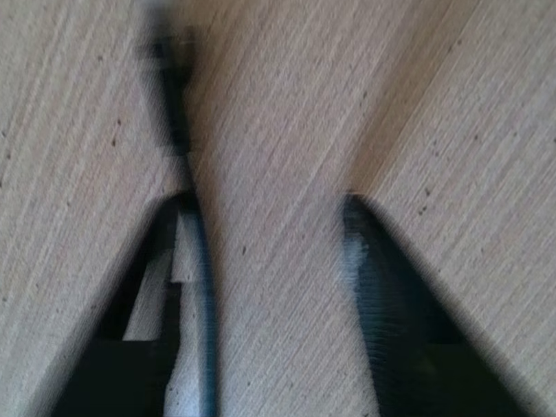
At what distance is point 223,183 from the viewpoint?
13.1 cm

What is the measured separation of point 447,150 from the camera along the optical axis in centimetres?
13.6

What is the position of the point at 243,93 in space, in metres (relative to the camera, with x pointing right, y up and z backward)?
(-0.010, 0.032, -0.124)

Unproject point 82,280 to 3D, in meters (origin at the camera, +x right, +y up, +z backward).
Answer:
(-0.064, -0.023, -0.137)

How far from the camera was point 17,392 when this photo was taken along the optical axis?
0.489 ft

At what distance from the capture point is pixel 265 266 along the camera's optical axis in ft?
0.47

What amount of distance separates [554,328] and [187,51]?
14.3 centimetres

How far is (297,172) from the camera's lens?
13.3 centimetres

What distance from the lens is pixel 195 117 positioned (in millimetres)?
125

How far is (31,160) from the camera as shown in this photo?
0.12 meters

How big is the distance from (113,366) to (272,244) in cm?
7.3

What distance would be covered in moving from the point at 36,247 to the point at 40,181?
2.2 cm

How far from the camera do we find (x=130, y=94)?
0.12 metres

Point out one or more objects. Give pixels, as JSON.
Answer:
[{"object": "black cable", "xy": [170, 91]}]

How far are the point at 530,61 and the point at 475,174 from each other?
33mm
